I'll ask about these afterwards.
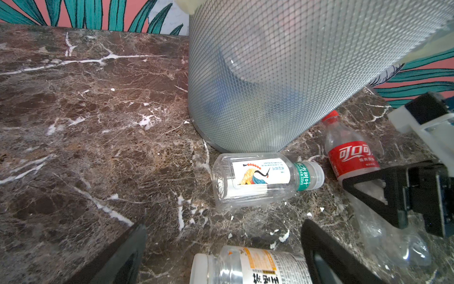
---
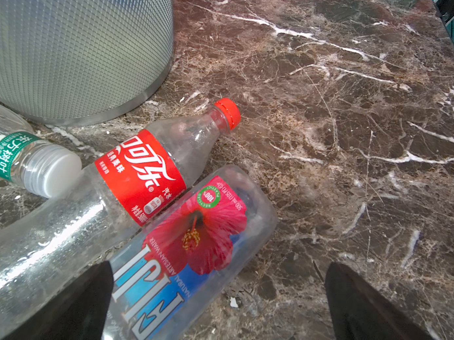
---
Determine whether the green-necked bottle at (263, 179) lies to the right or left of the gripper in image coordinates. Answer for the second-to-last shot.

right

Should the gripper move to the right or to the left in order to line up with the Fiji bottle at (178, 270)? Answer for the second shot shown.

left

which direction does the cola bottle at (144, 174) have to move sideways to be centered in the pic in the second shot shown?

right

